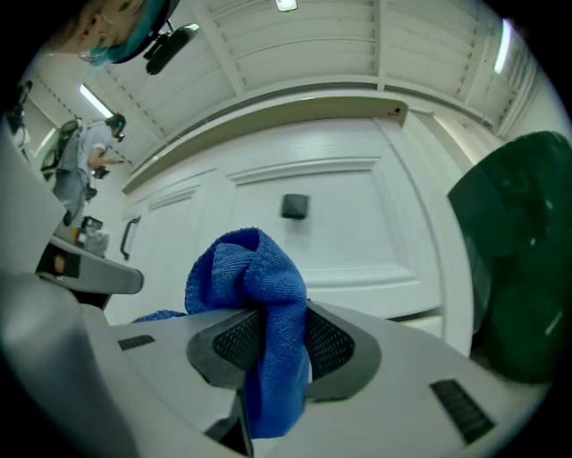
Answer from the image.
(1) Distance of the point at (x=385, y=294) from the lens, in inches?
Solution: 4.1 in.
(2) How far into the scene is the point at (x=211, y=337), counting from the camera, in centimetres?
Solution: 4.4 cm.
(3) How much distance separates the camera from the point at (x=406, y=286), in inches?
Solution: 3.9 in.
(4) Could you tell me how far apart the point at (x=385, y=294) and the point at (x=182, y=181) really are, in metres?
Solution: 0.392 m.
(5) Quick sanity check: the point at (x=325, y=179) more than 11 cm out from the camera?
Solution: Yes.
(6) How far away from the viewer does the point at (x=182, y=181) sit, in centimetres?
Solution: 24.6 cm.
